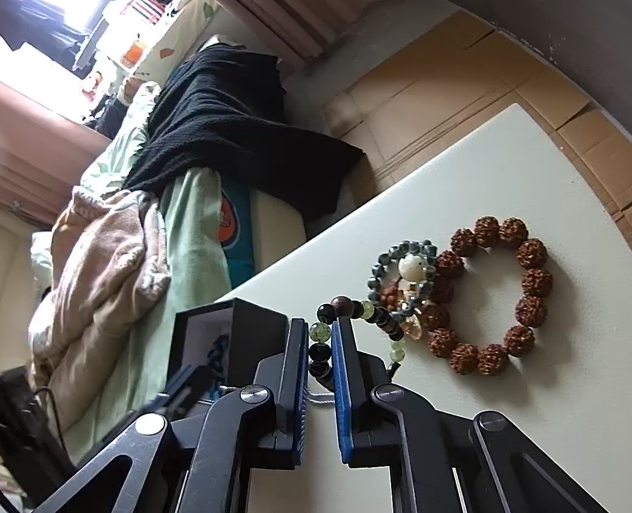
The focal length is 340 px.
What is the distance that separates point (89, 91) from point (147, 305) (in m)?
2.371

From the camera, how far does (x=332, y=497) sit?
0.654ft

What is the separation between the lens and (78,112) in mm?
1771

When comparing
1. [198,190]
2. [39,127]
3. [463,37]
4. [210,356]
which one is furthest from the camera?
[39,127]

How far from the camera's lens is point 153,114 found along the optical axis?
39.81 inches

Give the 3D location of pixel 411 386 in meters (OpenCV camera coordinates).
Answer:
(0.061, 0.084, 0.200)

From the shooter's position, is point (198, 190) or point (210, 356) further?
point (198, 190)

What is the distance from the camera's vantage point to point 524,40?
655 mm

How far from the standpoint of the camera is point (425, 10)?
1006 millimetres

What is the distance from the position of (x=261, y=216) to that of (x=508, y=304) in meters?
0.609

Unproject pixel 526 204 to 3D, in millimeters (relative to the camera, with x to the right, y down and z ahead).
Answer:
(135, -32, 184)

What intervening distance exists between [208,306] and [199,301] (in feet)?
0.633

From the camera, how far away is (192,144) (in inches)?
25.32

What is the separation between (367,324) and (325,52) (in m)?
1.496

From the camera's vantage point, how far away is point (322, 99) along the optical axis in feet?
4.019

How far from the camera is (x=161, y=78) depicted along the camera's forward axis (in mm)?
1345

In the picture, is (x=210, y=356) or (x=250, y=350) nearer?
(x=250, y=350)
